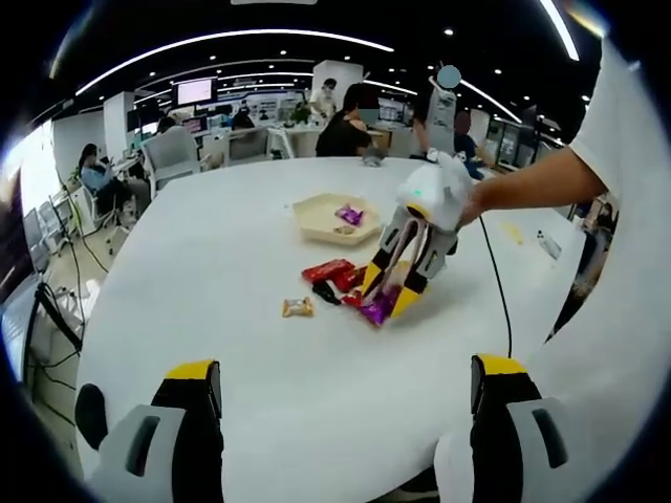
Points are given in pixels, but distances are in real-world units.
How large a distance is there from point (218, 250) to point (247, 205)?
21.4 centimetres

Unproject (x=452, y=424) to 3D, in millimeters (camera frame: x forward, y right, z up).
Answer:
(173, 124, -188)

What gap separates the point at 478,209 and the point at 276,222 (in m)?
0.414

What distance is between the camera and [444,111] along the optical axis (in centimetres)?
117.1

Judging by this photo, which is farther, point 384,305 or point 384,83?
point 384,83

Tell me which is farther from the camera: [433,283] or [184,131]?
[184,131]

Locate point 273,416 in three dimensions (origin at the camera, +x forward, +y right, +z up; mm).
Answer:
(180, -71, -165)

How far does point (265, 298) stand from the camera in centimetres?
31.3

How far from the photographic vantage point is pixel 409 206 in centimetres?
22.1

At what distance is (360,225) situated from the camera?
0.493m

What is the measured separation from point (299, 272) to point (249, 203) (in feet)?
1.089

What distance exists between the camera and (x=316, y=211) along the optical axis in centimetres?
53.5

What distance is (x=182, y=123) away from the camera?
5.879 feet

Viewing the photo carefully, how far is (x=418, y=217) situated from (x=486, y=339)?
21.9cm

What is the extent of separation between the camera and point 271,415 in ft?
0.592

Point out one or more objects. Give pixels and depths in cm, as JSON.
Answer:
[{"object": "beige tray", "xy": [315, 221], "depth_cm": 49.7}, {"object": "small orange candy", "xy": [297, 308], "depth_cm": 29.2}, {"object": "purple snack", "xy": [349, 216], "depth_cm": 49.9}, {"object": "purple packet", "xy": [381, 306], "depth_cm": 29.7}]

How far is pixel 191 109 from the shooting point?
199.4 cm

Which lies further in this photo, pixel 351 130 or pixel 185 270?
pixel 351 130
